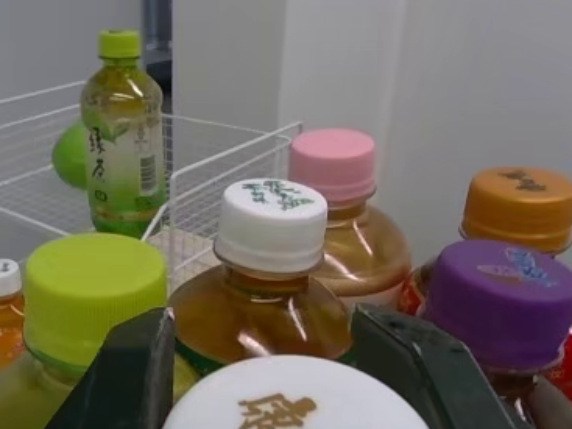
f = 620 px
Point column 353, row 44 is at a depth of 857 mm.
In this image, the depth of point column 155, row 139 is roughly 415 mm.
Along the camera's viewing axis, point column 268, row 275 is 154 mm out.
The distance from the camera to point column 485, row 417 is 68 mm.
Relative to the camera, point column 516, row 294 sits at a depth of 143 mm.
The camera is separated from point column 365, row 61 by 893 mm.
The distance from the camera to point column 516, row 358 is 146 mm.
